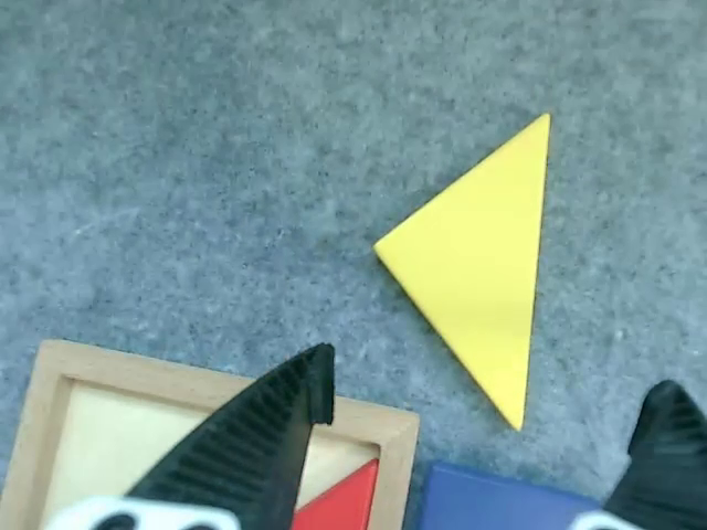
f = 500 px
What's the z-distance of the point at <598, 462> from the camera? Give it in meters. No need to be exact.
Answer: The camera is 0.14 m from the point at <598, 462>.
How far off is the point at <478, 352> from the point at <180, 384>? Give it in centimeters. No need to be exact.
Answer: Around 9 cm.
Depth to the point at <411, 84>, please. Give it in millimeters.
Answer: Close to 167 mm.
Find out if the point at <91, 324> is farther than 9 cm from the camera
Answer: yes
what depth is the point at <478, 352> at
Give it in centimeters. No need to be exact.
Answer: It's 14 cm away.
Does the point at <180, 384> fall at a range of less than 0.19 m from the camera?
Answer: yes
